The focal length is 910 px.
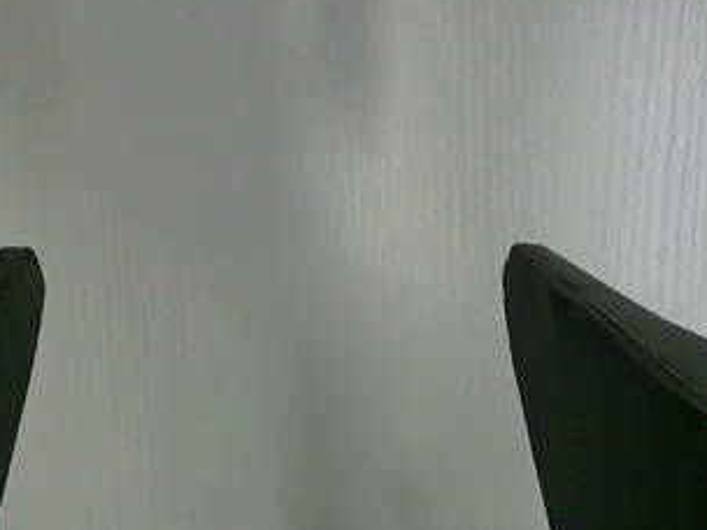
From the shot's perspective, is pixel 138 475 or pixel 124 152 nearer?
pixel 124 152

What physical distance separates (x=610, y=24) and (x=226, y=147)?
5.86 inches

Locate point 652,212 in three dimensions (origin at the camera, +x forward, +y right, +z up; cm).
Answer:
(36.0, 11.4, 2.1)

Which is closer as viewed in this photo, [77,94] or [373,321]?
[77,94]

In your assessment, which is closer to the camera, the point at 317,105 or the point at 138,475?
the point at 317,105

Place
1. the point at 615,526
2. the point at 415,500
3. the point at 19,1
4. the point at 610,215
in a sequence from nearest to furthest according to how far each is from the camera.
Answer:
the point at 615,526 → the point at 19,1 → the point at 610,215 → the point at 415,500

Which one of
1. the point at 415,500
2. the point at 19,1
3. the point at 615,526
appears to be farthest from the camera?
the point at 415,500

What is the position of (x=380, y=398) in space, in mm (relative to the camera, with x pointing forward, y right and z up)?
(375, 10, -52)

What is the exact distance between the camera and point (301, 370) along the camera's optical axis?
368mm

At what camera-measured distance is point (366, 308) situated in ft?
1.19

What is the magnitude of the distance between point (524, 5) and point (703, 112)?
80mm

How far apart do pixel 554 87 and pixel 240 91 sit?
0.383 feet

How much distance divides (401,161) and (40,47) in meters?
0.14

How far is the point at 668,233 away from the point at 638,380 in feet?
0.92

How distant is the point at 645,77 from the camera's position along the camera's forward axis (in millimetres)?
343

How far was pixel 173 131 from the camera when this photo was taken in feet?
1.09

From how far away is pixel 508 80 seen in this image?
339 millimetres

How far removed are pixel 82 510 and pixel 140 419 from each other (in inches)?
1.89

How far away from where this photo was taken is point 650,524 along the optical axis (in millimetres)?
99

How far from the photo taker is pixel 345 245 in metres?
0.35

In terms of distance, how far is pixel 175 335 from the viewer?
0.36 meters

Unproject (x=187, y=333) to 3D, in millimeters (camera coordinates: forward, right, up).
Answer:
(359, -66, -27)

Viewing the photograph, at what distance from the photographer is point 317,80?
0.33 m
